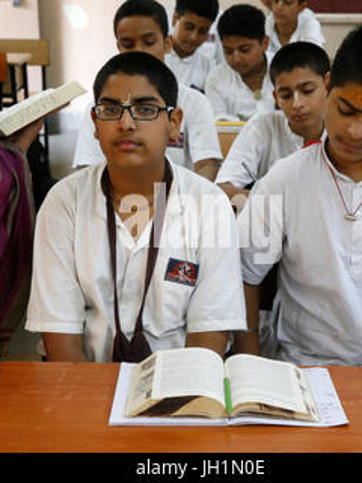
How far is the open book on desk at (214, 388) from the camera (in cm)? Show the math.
Endpoints: (114, 391), (337, 392)
Actual span ~ 32.2 cm
Span in pixels = sqrt((337 - 114)**2 + (392 - 391)**2) = 223 px
Focal length ~ 670 px
Distance from the camera = focal length * actual span / span in pixels = 670 * 32.2 / 223 = 96.7 cm
